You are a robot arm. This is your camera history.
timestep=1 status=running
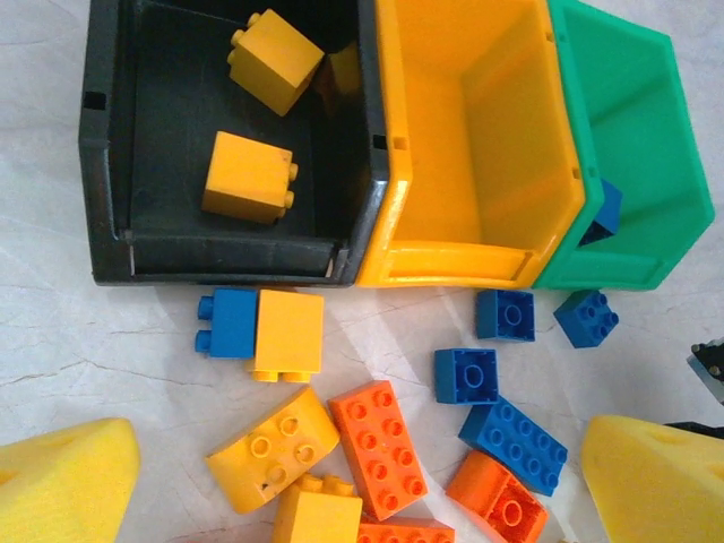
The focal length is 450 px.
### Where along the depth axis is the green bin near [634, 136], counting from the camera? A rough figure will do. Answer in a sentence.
The range from the camera to the green bin near [634, 136] is 33 cm.

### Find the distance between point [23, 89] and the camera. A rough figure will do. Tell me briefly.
The camera sees point [23, 89] at a depth of 22 cm.

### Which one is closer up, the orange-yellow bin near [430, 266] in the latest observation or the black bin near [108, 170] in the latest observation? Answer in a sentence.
Checking the orange-yellow bin near [430, 266] in the latest observation against the black bin near [108, 170] in the latest observation, the one with less depth is the black bin.

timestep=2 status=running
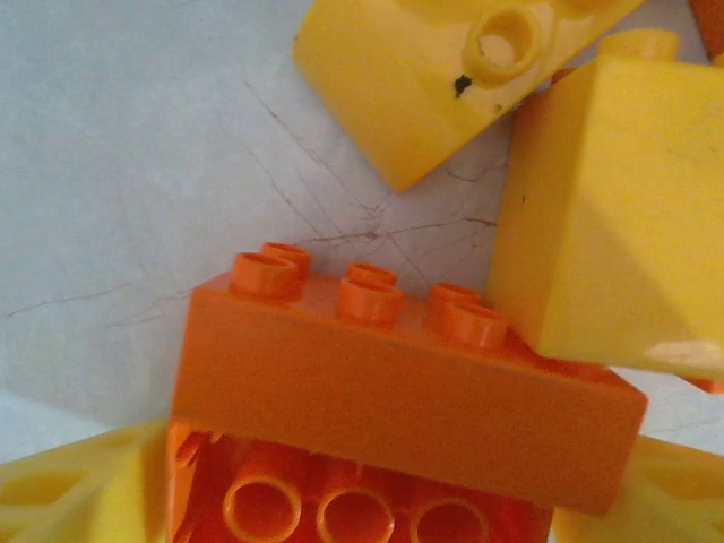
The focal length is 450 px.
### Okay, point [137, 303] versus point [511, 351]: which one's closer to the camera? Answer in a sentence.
Of point [137, 303] and point [511, 351], the camera is closer to point [511, 351].

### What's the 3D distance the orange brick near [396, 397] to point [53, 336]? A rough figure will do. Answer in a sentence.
The vector from the orange brick near [396, 397] to point [53, 336] has a length of 8 cm.

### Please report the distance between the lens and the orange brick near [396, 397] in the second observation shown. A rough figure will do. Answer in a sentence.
Along the camera's viewing axis, the orange brick near [396, 397] in the second observation shown is 6 cm out.

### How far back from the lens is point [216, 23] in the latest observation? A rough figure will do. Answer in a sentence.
In camera coordinates, point [216, 23] in the latest observation has a depth of 8 cm.

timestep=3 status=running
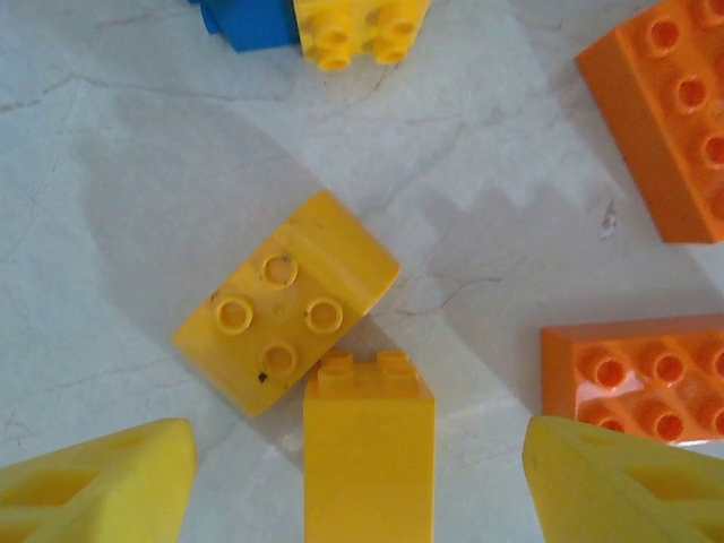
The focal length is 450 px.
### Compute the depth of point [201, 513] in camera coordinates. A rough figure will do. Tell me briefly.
The depth of point [201, 513] is 14 cm.

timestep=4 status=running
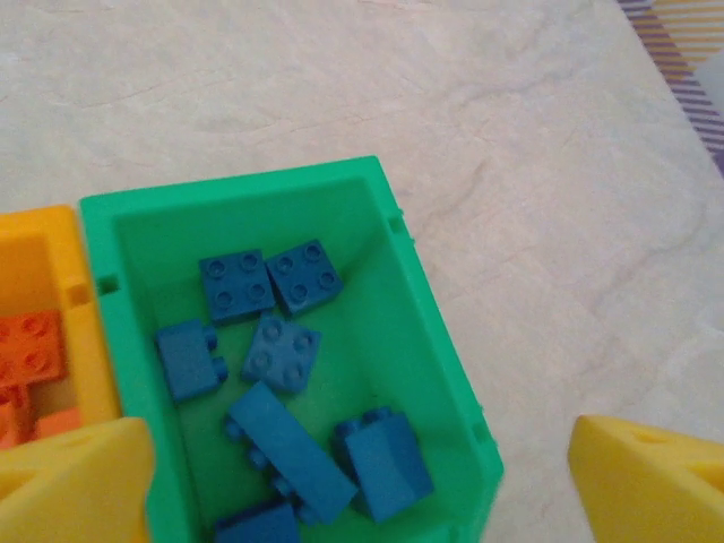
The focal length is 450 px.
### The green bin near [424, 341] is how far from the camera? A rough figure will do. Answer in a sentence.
From the lens, the green bin near [424, 341] is about 18 cm away.

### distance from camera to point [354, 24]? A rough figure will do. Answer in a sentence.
From the viewpoint of this photo, point [354, 24] is 33 cm away.

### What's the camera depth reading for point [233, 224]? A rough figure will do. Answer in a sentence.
Relative to the camera, point [233, 224] sits at a depth of 19 cm.

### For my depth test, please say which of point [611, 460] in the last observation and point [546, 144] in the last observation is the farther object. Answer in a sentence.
From the camera's viewpoint, the farther of point [611, 460] in the last observation and point [546, 144] in the last observation is point [546, 144] in the last observation.

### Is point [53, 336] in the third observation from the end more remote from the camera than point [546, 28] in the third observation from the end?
yes

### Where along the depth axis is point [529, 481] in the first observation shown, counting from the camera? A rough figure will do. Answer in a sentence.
The distance between the lens and point [529, 481] in the first observation shown is 26 cm.

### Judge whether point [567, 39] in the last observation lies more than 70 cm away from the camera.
no

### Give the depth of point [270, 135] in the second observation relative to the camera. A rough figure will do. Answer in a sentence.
The camera is separated from point [270, 135] in the second observation by 9 cm.

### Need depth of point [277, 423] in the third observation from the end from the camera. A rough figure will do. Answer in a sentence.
The depth of point [277, 423] in the third observation from the end is 6 cm.

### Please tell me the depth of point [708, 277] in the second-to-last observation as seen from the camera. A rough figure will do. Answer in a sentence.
From the lens, point [708, 277] in the second-to-last observation is about 14 cm away.

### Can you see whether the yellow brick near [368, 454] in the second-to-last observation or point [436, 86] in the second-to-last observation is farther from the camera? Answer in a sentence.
Between the yellow brick near [368, 454] in the second-to-last observation and point [436, 86] in the second-to-last observation, the object deeper in the scene is point [436, 86] in the second-to-last observation.

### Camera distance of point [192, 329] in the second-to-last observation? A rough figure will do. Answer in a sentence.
The z-distance from the camera to point [192, 329] in the second-to-last observation is 12 cm.

